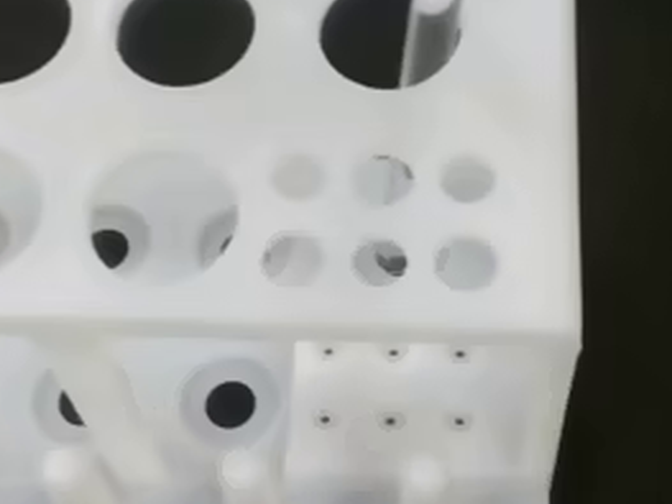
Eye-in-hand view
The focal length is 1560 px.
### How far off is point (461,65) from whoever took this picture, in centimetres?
approx. 23.4 cm

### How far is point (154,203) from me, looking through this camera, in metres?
approx. 0.319 m

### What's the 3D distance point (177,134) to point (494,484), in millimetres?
approx. 98 mm

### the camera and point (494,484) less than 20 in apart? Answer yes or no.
yes

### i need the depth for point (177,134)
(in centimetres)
approx. 23.1 cm

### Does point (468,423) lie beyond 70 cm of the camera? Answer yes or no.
no

